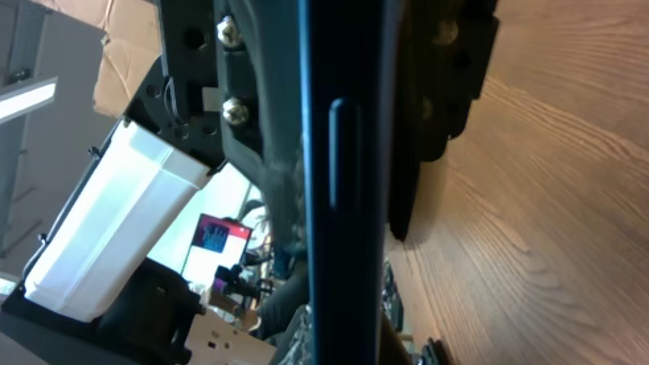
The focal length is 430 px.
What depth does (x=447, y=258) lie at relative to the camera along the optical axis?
0.678 meters

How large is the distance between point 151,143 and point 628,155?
0.430 m

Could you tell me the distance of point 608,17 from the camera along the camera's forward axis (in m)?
0.491

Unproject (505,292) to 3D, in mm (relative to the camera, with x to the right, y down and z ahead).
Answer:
(225, 137, 518)

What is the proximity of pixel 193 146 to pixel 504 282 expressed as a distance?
17.11 inches

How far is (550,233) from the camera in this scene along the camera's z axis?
0.475 meters

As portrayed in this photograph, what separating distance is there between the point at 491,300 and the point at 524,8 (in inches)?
19.38

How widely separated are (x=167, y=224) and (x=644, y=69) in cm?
47.7

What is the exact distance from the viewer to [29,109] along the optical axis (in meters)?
2.965

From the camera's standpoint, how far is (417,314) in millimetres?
716

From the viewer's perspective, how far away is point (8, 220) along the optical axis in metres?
3.604

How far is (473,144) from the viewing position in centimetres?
71.7

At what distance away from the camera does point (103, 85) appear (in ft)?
2.618

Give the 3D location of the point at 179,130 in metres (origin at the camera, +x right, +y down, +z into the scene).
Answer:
(-0.079, -0.029, 0.240)

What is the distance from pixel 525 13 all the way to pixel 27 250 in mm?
4326

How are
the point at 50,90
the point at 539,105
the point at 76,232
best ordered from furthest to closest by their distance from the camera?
the point at 50,90
the point at 539,105
the point at 76,232

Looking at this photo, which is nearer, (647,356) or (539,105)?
(647,356)

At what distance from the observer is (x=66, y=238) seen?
0.301m

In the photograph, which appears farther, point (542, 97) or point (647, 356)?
point (542, 97)

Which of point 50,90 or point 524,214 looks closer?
point 524,214

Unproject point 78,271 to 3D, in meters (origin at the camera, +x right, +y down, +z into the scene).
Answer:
(-0.171, 0.062, 0.312)

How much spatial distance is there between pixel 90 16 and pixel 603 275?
86.9 centimetres

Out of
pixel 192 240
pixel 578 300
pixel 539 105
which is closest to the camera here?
pixel 578 300
